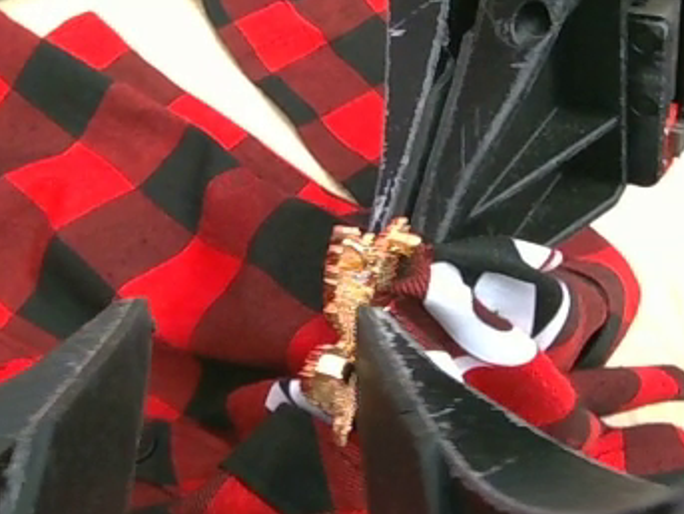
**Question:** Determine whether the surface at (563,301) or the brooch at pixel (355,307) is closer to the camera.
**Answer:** The brooch at pixel (355,307)

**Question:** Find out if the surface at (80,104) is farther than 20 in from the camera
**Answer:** No

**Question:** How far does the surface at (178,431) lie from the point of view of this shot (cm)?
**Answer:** 29.0 cm

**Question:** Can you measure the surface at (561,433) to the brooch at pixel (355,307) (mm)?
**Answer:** 82 mm

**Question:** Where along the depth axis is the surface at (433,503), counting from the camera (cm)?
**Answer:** 7.0 cm

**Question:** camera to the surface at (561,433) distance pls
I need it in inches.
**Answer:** 7.7 in

